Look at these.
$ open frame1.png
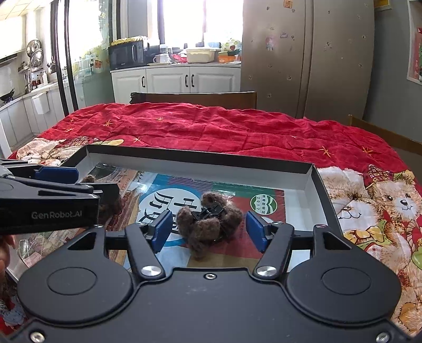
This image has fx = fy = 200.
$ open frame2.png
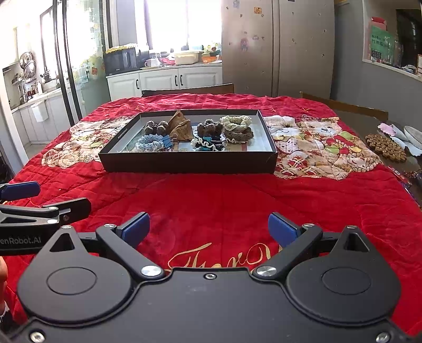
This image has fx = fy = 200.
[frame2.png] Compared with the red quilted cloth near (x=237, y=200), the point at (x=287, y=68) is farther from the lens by 102.7 cm.
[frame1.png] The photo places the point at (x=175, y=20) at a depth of 171.8 cm.
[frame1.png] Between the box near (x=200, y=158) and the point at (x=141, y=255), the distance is 17.8 cm.
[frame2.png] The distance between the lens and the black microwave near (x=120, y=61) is 179.7 cm.
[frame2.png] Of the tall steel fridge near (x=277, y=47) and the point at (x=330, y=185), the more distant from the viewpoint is the tall steel fridge near (x=277, y=47).
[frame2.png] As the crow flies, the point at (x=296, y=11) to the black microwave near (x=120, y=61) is 182.2 cm.
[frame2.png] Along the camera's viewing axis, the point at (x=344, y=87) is 116.2 cm out.
